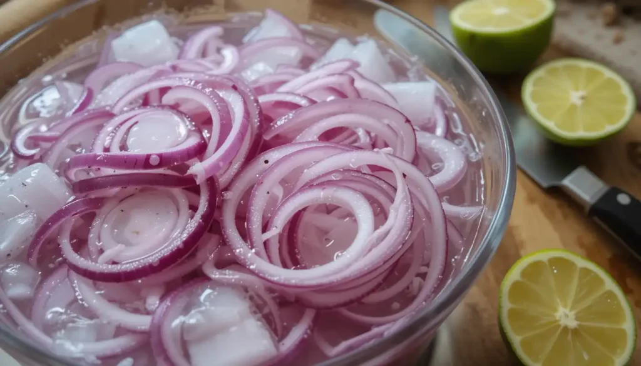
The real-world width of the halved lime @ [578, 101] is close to 55 mm.
